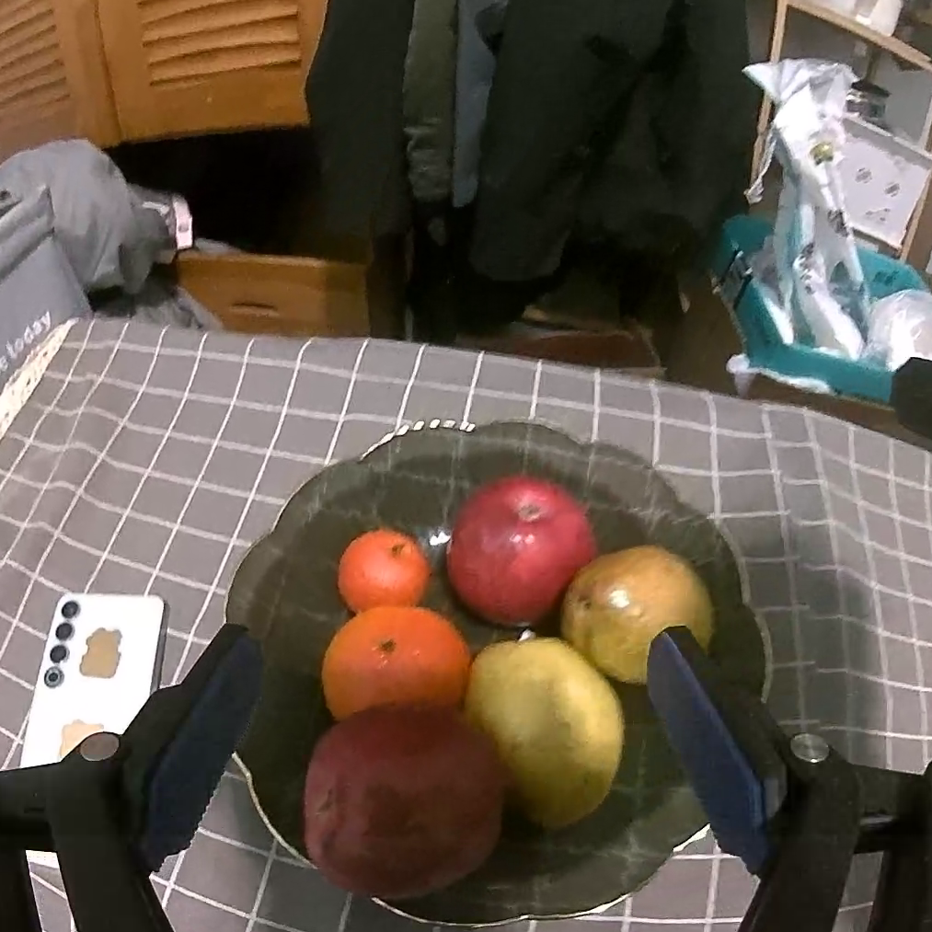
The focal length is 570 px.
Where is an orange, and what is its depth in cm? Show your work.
Position in the image: (387, 655)
Edge pixels: (322, 667), (468, 651)
Size in the image = √((468 - 322)² + (667 - 651)²) = 147 px
True size ≈ 6.2 cm
Distance = focal length × true size / size in the image = 570 × 6.2 / 147 = 24.0 cm
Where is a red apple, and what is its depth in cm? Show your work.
Position in the image: (520, 535)
Edge pixels: (468, 605), (562, 489)
Size in the image = √((562 - 468)² + (605 - 489)²) = 149 px
True size ≈ 7.1 cm
Distance = focal length × true size / size in the image = 570 × 7.1 / 149 = 27.2 cm
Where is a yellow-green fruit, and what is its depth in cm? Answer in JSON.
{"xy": [550, 714], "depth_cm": 19.0}
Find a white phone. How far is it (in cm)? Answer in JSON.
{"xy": [100, 655], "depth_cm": 24.9}
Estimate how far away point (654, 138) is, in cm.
51.4
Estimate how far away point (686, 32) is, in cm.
39.6
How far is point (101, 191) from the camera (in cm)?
54.4
